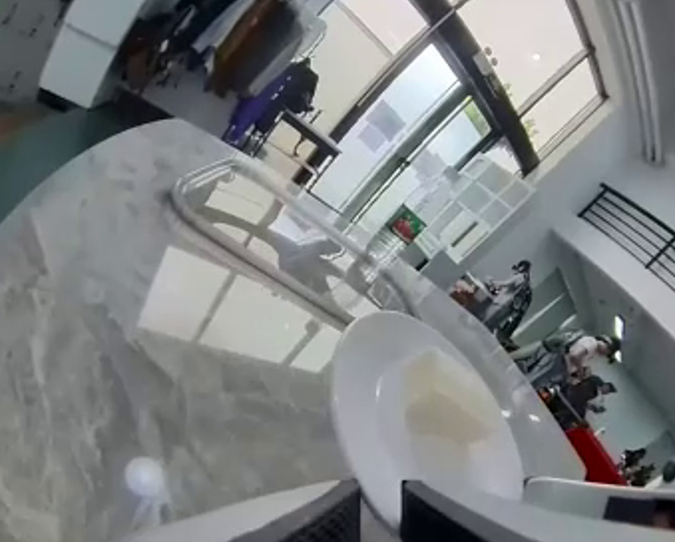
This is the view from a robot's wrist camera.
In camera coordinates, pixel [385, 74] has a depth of 3.004m.
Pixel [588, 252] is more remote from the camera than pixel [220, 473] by 3.628m.
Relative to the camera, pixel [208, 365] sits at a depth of 0.157m.
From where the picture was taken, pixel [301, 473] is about 0.135m away.
